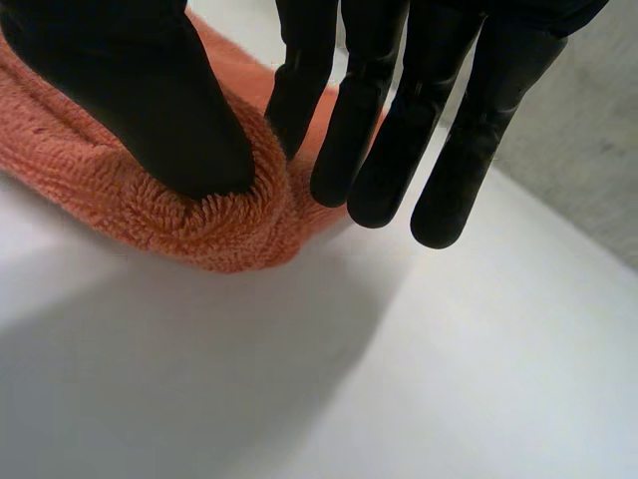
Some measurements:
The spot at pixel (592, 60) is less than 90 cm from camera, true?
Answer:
yes
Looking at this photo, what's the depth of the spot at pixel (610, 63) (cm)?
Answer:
49.9
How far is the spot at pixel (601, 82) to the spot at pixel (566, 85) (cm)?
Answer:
3.9
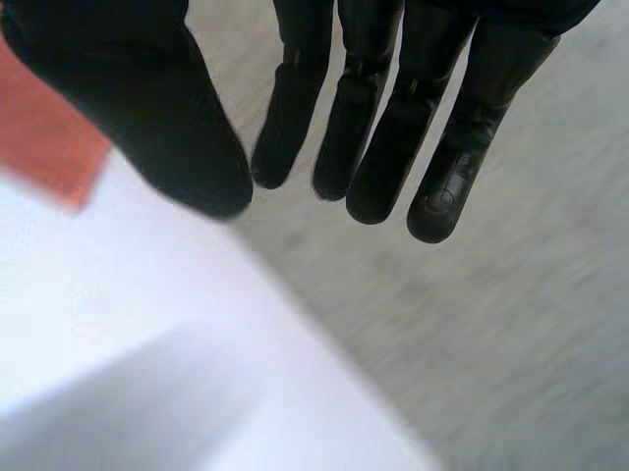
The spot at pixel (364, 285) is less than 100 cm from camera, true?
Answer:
yes
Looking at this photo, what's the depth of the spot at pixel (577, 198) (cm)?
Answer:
53.6
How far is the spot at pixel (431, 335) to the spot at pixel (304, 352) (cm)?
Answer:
20.0
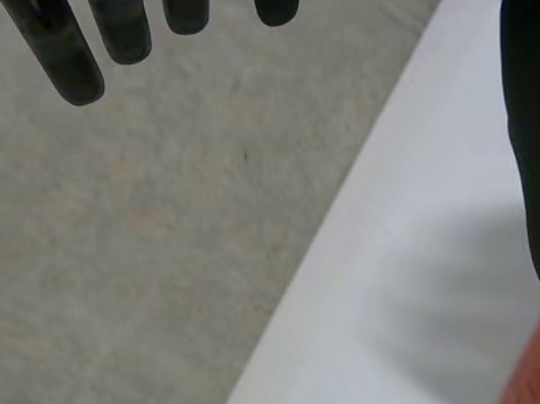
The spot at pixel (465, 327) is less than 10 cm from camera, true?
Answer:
no
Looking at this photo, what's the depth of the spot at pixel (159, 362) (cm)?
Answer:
52.6
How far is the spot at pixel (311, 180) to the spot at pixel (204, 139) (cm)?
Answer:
11.3
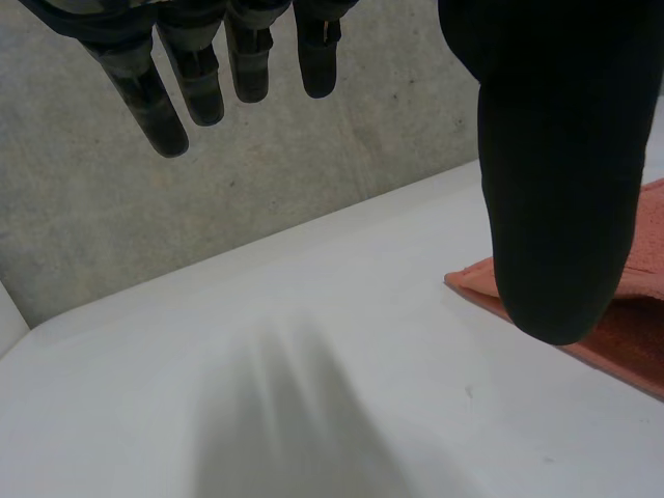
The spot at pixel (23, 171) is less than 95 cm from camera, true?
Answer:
yes
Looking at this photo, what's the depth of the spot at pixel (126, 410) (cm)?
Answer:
29.9
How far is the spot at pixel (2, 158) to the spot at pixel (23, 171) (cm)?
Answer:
2.8
